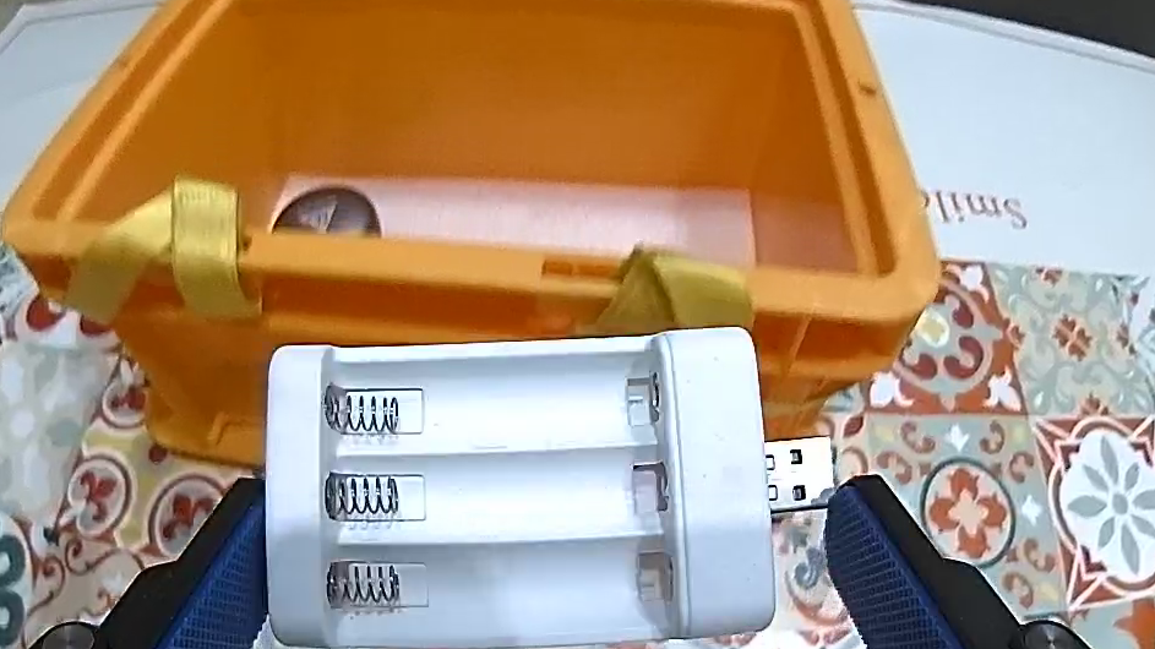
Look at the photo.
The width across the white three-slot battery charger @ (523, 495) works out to five centimetres.
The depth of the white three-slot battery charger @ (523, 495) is eleven centimetres.
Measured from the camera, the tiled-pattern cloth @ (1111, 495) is twenty-nine centimetres away.
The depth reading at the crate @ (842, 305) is eighteen centimetres.
